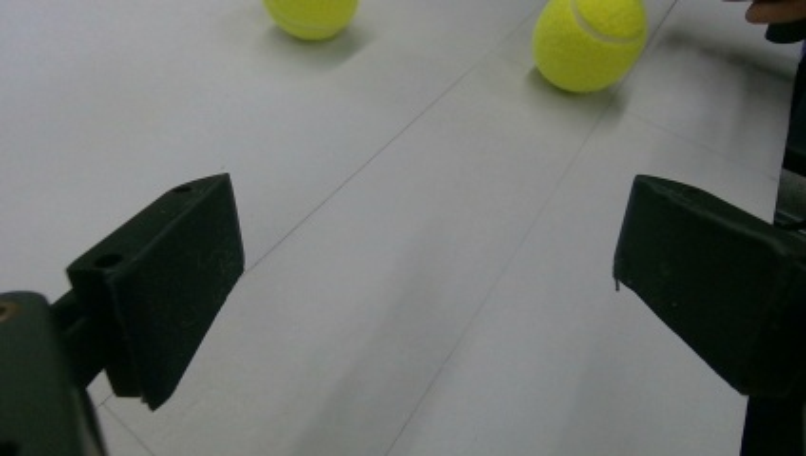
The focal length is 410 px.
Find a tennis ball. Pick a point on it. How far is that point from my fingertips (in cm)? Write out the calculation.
Where the fingertips would meet: pixel (420, 210), depth ≈ 10.8 cm
Tennis ball: pixel (588, 38), depth ≈ 23.9 cm
Forward = object depth - fingertip depth = 23.9 - 10.8 = 13.1 cm
Right of the fingertips ≈ 10.3 cm
Down from the fingertips ≈ -10.6 cm
Total distance = √(forward² + right² + down²) = √(13.1² + 10.3² + (-10.6)²) = 19.7 cm
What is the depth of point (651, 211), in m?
0.07
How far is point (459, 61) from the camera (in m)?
0.29
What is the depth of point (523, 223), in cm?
21.3
